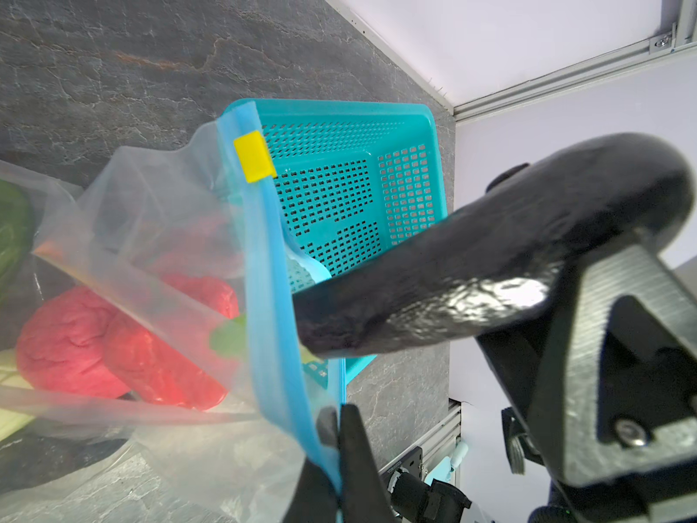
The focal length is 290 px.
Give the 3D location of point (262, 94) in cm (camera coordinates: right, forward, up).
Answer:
(-10.4, 34.5, 18.8)

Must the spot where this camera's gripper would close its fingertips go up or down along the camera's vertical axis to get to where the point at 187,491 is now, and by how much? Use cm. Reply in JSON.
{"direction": "down", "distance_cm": 16.0}

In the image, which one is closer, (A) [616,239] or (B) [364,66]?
(A) [616,239]

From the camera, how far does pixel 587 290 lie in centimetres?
8.0

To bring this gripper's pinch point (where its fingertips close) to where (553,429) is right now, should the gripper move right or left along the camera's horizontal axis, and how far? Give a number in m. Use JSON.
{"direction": "right", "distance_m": 0.073}

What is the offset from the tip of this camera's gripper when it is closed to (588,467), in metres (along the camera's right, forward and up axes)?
(0.082, 0.004, -0.012)

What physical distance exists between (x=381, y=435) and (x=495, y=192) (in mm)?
546

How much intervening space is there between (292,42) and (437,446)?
0.801m

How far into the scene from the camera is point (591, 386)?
90 mm

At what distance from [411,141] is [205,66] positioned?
298 millimetres

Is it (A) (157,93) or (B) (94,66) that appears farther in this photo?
(A) (157,93)

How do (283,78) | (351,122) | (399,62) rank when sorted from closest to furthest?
(351,122) < (283,78) < (399,62)

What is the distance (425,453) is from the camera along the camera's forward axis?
2.192 ft

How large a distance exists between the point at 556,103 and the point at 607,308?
2.542ft

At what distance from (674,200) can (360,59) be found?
1.623 ft

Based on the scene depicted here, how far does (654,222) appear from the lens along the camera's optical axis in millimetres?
81

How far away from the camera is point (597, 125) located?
62.3 centimetres

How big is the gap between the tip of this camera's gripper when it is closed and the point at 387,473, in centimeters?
56.4

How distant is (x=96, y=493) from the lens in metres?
0.239

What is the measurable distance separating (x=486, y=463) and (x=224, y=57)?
0.964 m

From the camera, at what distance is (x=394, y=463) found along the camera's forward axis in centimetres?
57.5

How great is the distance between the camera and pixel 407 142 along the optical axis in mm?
467

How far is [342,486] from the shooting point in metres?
0.066

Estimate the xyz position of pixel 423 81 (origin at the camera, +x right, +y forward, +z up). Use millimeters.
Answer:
(162, 652, 371)

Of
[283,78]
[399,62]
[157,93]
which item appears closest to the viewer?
[157,93]

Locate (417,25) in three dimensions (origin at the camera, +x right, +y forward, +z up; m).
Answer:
(0.120, 0.518, 0.387)

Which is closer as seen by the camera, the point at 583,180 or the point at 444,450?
the point at 583,180
